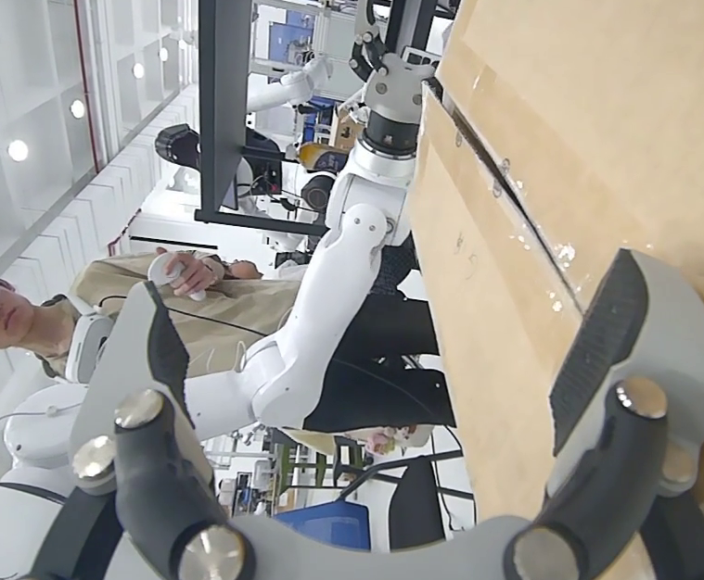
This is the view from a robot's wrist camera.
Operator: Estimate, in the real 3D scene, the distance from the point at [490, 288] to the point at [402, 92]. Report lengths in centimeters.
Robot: 30.3 cm
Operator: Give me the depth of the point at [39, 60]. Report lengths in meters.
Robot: 4.471 m
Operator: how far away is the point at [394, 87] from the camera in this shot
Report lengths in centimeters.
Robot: 42.5 cm
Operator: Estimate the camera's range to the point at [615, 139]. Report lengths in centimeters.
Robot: 11.7 cm
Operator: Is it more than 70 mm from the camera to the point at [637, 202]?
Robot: Yes
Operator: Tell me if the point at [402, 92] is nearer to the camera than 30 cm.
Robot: No
